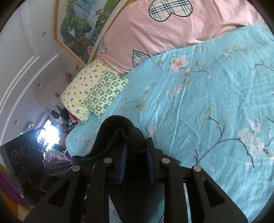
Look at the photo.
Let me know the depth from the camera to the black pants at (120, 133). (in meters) 0.112m
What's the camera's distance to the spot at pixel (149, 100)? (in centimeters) 37.8cm
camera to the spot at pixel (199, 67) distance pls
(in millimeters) 253mm
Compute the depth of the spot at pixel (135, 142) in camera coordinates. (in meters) 0.109m
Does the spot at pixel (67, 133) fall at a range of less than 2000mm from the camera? No
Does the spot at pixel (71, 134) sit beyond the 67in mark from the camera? No
